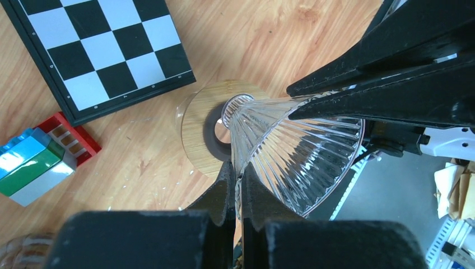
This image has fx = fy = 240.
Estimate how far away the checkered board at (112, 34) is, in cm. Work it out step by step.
Real size ≈ 15.6 cm
Edge pixels: (36, 63), (169, 14)
Apparent size = sqrt((169 - 36)^2 + (63 - 14)^2) = 142 px
Distance = focal length * real size / apparent size = 240 * 15.6 / 142 = 26.4 cm
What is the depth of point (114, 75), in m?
0.288
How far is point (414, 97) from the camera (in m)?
0.076
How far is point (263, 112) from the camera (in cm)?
14.5
